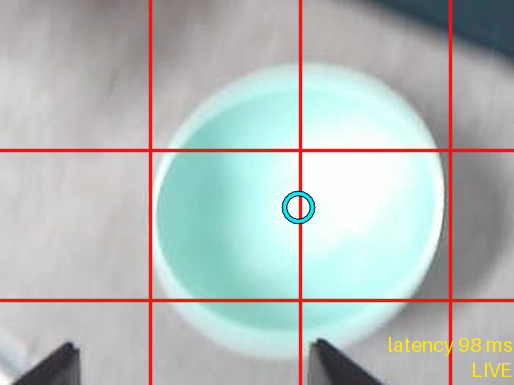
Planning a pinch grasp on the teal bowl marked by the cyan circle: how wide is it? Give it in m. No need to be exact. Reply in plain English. 0.12 meters
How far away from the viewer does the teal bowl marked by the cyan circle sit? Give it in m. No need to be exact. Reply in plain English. It's about 0.34 meters away.
